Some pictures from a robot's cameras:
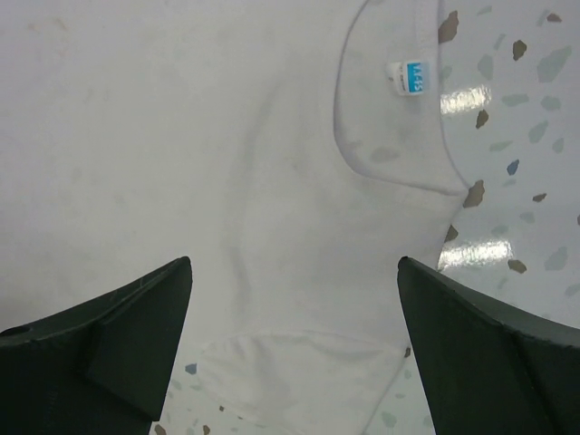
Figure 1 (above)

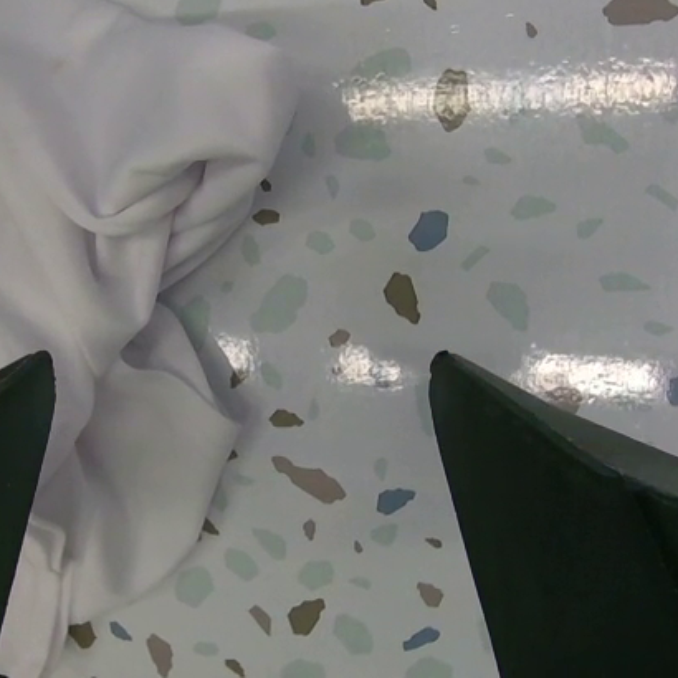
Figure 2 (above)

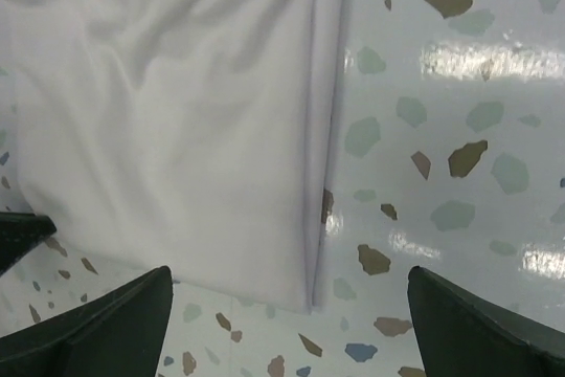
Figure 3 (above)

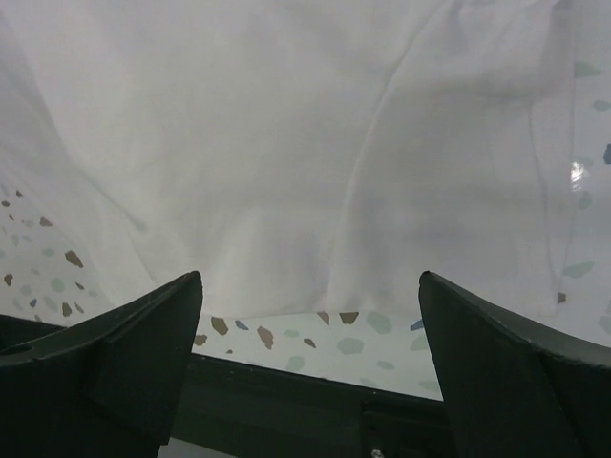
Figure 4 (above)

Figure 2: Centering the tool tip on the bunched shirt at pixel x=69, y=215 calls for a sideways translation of 5.9 centimeters to the left.
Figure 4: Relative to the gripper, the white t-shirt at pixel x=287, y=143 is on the left.
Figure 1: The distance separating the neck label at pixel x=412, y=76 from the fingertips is 18.7 centimeters.
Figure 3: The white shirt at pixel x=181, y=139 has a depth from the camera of 24.7 centimeters.
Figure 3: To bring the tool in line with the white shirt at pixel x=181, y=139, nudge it left.
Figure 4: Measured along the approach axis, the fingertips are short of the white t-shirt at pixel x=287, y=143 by 9.8 centimeters.
